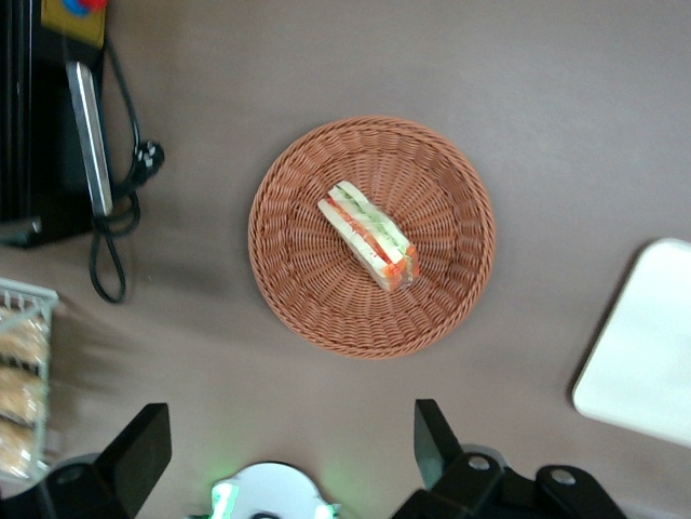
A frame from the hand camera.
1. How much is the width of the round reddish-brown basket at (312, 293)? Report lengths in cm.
29.0 centimeters
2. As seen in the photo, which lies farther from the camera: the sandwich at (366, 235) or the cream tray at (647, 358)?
The cream tray
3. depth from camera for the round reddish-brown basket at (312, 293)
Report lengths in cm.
55.5 centimeters
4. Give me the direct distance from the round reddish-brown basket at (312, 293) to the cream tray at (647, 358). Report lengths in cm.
47.0 centimeters
